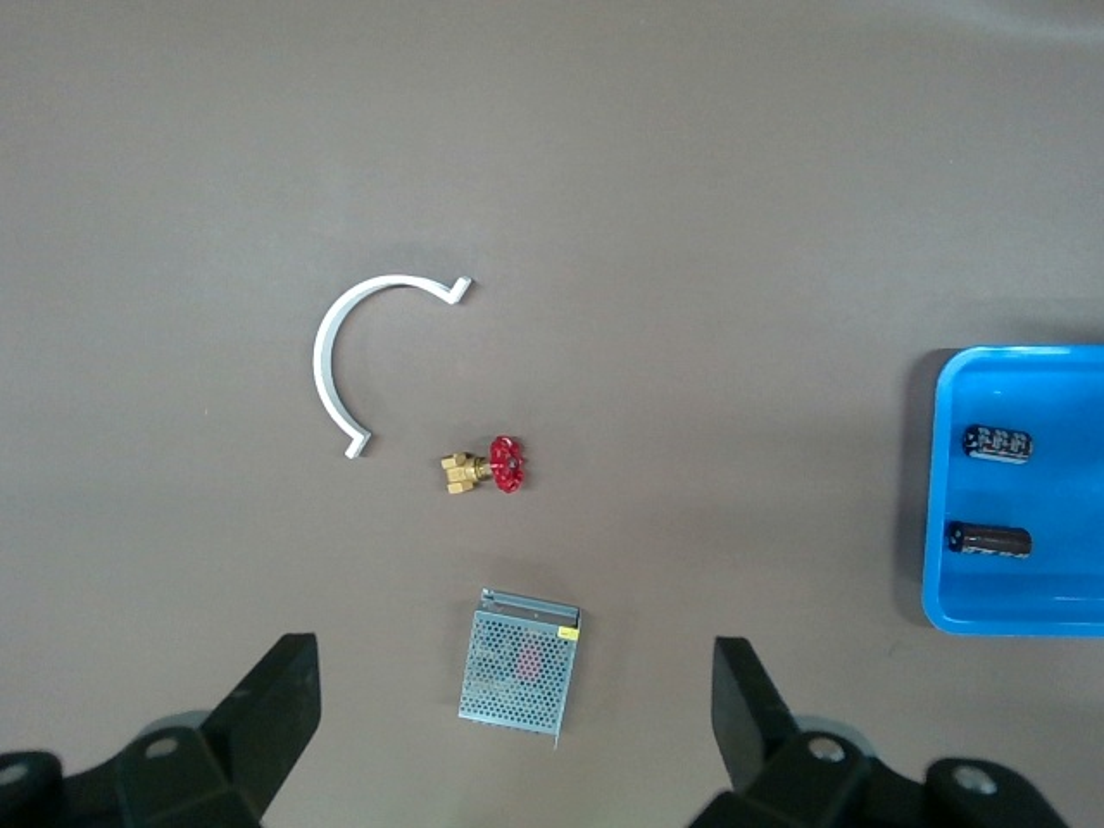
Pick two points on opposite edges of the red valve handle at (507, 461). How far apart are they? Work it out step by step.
Real size ~ 5.0 cm
Edges: (507, 437), (507, 492)
Apparent size = 492 - 437 = 55 px
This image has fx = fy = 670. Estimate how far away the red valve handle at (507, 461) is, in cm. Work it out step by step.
Distance = focal length * real size / apparent size = 670 * 5.0 / 55 = 60.9 cm
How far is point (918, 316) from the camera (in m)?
0.605
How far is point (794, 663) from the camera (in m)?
0.651
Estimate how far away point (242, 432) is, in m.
0.650
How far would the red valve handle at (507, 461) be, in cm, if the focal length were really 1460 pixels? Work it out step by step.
Distance = focal length * real size / apparent size = 1460 * 5.0 / 55 = 132.7 cm
